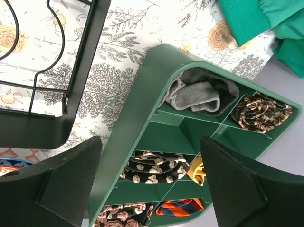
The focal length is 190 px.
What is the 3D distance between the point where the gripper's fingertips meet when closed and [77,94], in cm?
8.4

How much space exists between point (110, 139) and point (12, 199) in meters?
0.215

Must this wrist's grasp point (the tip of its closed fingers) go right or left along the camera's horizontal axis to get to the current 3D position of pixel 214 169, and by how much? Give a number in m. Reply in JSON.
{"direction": "right", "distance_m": 0.040}

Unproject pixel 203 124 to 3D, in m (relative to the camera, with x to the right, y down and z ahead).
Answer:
(0.074, 0.013, 0.270)

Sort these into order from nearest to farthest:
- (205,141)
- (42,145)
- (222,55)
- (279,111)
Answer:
(205,141)
(42,145)
(222,55)
(279,111)

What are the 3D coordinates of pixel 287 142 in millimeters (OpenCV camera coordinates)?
(213, 42, 291)

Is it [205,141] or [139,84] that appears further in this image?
[139,84]

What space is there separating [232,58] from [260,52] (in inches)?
1.91

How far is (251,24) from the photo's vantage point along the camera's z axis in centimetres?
21.2

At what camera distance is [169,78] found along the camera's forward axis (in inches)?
6.08

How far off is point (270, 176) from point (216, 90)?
0.153 m

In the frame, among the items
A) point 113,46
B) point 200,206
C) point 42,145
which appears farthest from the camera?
point 200,206

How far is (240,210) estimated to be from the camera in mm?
80

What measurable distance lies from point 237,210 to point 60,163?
0.084 m

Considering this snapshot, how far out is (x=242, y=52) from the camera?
0.271m

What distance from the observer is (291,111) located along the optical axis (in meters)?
0.262

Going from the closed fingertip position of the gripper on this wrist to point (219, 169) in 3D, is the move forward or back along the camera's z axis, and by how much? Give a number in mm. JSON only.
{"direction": "back", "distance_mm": 44}

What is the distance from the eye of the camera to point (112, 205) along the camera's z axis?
27.8 centimetres

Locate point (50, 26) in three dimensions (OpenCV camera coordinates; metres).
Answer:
(-0.097, -0.085, 0.176)

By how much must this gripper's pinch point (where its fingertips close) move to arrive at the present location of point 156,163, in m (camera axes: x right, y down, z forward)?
(0.008, 0.054, 0.138)

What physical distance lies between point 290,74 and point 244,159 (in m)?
0.294

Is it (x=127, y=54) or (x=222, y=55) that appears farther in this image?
(x=222, y=55)

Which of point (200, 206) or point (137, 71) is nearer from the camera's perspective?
point (137, 71)

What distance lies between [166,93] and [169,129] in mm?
124

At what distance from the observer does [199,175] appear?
0.297m

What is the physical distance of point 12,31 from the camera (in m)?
0.169

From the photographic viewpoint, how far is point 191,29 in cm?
22.4
